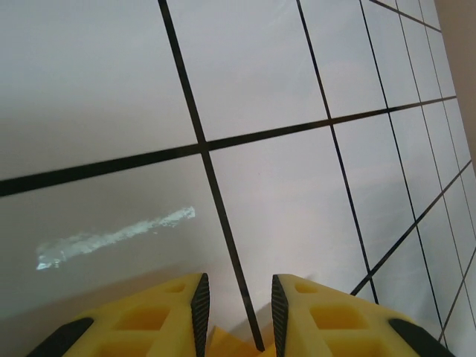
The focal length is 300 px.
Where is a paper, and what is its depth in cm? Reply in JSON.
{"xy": [223, 343], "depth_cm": 10.7}
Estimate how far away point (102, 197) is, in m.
0.09
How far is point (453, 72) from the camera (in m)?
0.46
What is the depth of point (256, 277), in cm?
12.2
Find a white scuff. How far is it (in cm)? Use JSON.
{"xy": [111, 238], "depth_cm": 8.7}
